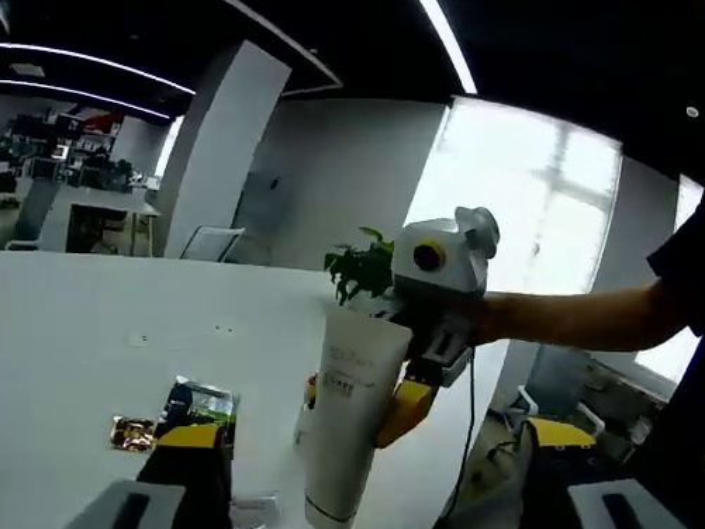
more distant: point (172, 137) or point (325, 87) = point (172, 137)
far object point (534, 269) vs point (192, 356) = point (534, 269)
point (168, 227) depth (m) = 2.49
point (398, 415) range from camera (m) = 0.16
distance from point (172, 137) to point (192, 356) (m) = 6.60
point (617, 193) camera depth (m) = 1.73
